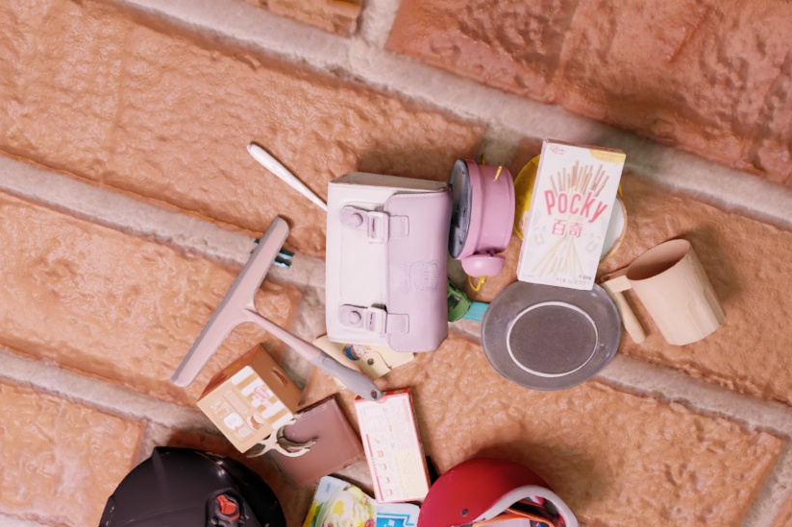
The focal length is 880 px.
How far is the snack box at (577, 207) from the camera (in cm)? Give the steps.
Opposite edges: (585, 146), (550, 285)
Physical size ≈ 15.7 cm
Apparent size = √((585 − 550)² + (285 − 146)²) = 143 px
Distance = focal length × physical size / apparent size = 880 × 15.7 / 143 = 96.6 cm
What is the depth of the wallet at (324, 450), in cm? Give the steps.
Opposite edges: (276, 464), (351, 423)
Physical size ≈ 11.8 cm
Apparent size = √((351 − 276)² + (464 − 423)²) = 85 px
Distance = focal length × physical size / apparent size = 880 × 11.8 / 85 = 122.2 cm
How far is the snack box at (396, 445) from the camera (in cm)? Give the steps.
Opposite edges: (386, 392), (411, 501)
Physical size ≈ 15.4 cm
Apparent size = √((411 − 386)² + (501 − 392)²) = 112 px
Distance = focal length × physical size / apparent size = 880 × 15.4 / 112 = 121.0 cm
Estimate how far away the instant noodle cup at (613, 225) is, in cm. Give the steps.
Opposite edges: (514, 193), (627, 223)
Physical size ≈ 13.6 cm
Apparent size = √((627 − 514)² + (223 − 193)²) = 117 px
Distance = focal length × physical size / apparent size = 880 × 13.6 / 117 = 102.3 cm
